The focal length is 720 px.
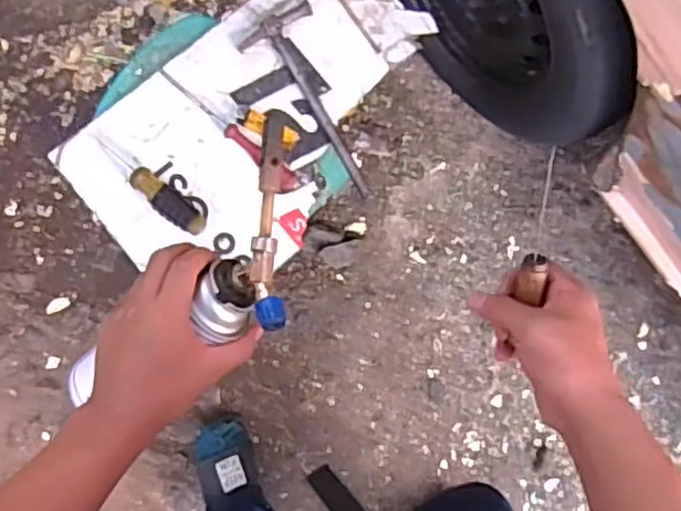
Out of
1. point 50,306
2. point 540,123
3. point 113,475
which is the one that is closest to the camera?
point 113,475

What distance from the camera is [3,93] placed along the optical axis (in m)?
1.254

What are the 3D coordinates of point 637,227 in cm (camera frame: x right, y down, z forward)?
(45.6, -4.3, 113.1)

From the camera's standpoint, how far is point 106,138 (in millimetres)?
849

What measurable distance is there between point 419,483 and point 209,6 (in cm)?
95.5

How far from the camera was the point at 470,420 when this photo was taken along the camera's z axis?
1335mm

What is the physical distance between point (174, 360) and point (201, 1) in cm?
99.0

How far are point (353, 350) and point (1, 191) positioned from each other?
27.83 inches

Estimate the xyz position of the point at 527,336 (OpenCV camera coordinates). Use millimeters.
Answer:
(123, 54, 480)

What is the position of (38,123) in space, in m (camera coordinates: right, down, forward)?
(-0.556, -0.243, 1.285)

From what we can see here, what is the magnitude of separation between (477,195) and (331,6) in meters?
0.585

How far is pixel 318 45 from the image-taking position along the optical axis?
0.887 m

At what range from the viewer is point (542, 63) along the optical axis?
42.17 inches

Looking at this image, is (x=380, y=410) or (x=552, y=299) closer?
(x=552, y=299)

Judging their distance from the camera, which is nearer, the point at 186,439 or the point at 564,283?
the point at 564,283

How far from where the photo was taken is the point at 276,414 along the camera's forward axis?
129.9 centimetres

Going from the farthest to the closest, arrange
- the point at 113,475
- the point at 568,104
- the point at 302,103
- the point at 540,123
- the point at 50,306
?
the point at 50,306, the point at 540,123, the point at 568,104, the point at 302,103, the point at 113,475

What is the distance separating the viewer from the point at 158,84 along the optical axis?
2.840 ft

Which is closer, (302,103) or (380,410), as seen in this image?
(302,103)

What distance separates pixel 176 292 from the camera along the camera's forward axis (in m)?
0.491

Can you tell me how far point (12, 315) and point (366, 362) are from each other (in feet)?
2.116

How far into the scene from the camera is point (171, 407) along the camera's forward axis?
490mm

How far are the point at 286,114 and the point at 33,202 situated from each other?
646mm
